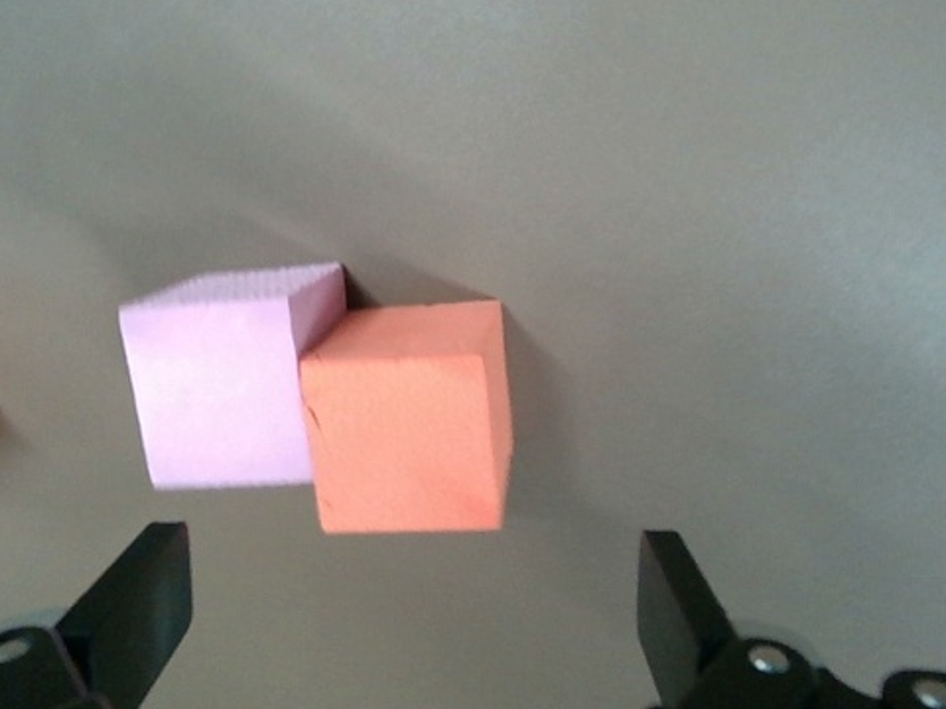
1. Which way, left or right, should a helper shove the purple block at x=213, y=341, as seen by the camera, so the gap between it and the gripper grows?
left
2. In a pixel editor, which arrow, right or left, would you hold to drag a marker placed on the purple block at x=213, y=341 over to the salmon-coloured block at x=406, y=388?
right
